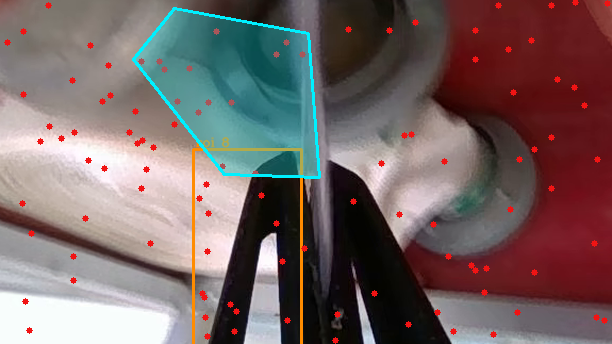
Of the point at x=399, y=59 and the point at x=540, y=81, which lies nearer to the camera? the point at x=399, y=59
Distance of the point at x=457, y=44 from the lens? 431 millimeters
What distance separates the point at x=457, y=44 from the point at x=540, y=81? 78 millimeters
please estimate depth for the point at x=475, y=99 507 millimeters
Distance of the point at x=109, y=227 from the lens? 451 millimeters
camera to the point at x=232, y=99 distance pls 308 millimeters
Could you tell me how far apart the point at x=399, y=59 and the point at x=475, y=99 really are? 223 millimeters
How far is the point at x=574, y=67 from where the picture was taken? 449 millimeters
